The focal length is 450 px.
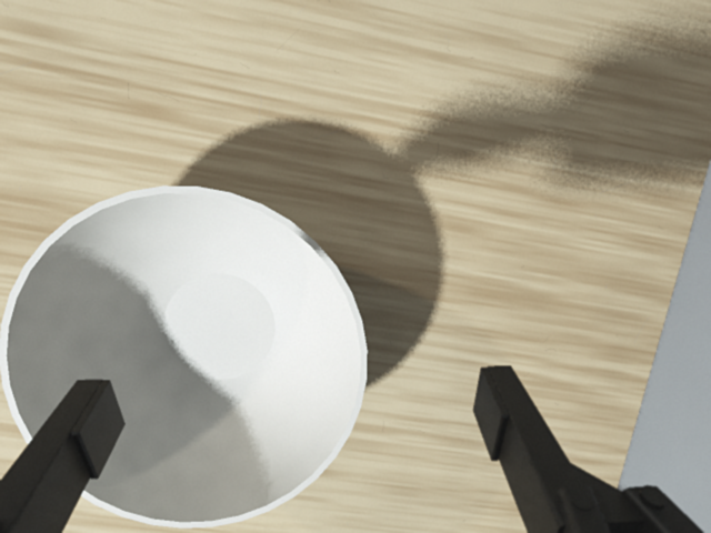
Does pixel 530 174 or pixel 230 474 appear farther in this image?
pixel 530 174

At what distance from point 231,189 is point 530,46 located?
188 millimetres

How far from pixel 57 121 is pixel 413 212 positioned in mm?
203

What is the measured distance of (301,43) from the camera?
0.812ft

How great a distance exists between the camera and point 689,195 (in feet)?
0.909

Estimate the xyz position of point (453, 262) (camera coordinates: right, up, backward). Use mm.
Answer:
(59, 2, -273)

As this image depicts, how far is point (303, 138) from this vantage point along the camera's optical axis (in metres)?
0.256

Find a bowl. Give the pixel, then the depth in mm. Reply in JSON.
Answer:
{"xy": [190, 351], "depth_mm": 266}

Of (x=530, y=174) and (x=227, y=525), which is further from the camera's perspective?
(x=227, y=525)

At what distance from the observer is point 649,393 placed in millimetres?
594

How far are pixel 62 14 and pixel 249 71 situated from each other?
0.099 m

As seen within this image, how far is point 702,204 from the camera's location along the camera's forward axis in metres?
0.558

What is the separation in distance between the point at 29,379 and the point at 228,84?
0.177m

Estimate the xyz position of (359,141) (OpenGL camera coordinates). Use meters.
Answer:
(0.002, 0.071, -0.258)

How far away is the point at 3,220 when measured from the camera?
0.824ft

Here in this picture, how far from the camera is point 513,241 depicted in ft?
0.898

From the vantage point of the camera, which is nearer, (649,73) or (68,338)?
(68,338)

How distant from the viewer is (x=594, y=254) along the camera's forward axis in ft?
0.914
